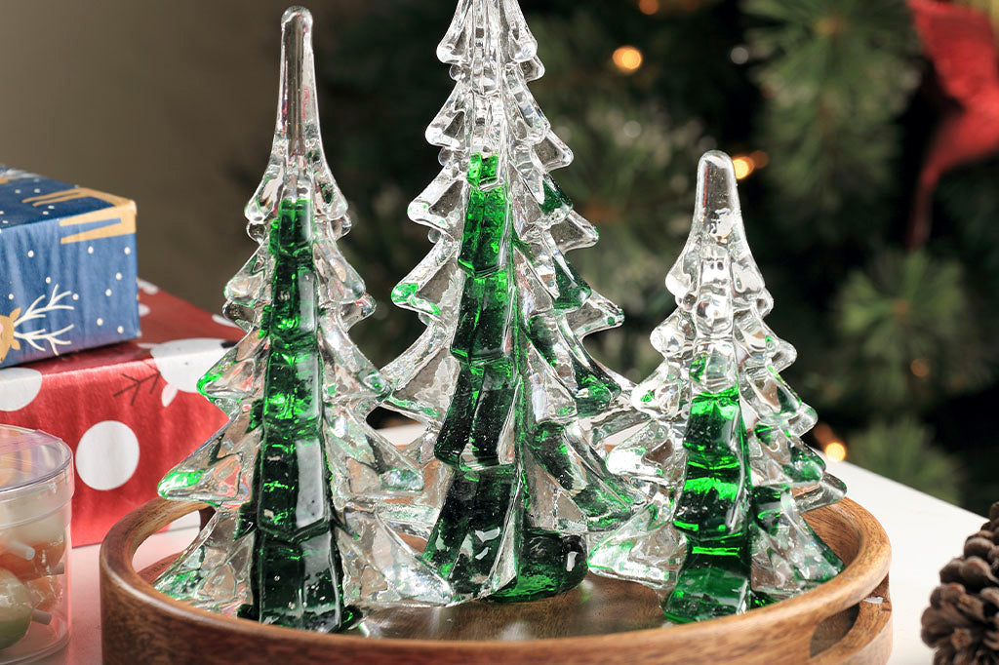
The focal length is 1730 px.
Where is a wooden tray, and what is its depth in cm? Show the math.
Location: (513, 625)
Edges: (106, 619), (885, 613)
Size in pixels = √((885 - 106)² + (619 - 613)²) = 779 px
True size ≈ 22.3 cm
Distance from the camera = focal length × true size / size in pixels = 1730 × 22.3 / 779 = 49.5 cm
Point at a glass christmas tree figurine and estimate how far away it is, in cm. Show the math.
Location: (296, 411)
Edges: (296, 7), (296, 626)
Size in pixels = 626 - 7 = 619 px
True size ≈ 18.3 cm
Distance from the camera = focal length × true size / size in pixels = 1730 × 18.3 / 619 = 51.1 cm
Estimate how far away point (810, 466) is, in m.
0.52
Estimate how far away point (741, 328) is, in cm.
52.1
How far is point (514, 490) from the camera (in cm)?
53.2
